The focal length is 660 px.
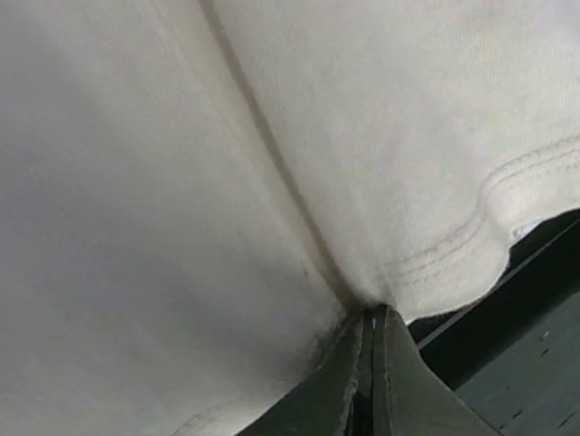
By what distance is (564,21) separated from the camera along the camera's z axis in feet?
0.416

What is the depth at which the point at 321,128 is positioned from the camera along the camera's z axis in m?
0.114

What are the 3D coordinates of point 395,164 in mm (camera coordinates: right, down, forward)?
(20, -10, 123)

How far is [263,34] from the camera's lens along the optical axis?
0.338ft

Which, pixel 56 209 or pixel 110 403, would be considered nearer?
pixel 56 209

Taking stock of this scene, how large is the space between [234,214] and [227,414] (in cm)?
4.5

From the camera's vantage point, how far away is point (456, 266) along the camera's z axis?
133 millimetres

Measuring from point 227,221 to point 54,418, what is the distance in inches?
1.82

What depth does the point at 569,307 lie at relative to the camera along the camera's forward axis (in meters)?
0.198

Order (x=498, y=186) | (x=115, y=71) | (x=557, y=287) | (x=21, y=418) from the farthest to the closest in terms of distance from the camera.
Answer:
(x=557, y=287) → (x=498, y=186) → (x=21, y=418) → (x=115, y=71)

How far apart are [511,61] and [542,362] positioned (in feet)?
0.382

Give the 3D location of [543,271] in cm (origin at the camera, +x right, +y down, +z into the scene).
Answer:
(7.8, 1.7, 19.6)

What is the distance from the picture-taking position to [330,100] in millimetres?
112

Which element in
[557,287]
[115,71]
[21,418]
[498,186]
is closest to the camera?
[115,71]

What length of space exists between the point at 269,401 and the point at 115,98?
70 millimetres

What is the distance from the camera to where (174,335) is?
0.121m

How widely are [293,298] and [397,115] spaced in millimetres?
40

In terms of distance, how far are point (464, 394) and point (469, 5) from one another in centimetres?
11.8

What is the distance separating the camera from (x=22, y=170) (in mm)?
97

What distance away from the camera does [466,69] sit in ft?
0.410

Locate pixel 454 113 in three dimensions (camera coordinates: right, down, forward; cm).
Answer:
(3.2, -2.0, 12.7)

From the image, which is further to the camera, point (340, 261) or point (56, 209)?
point (340, 261)

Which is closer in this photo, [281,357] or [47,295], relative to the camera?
[47,295]
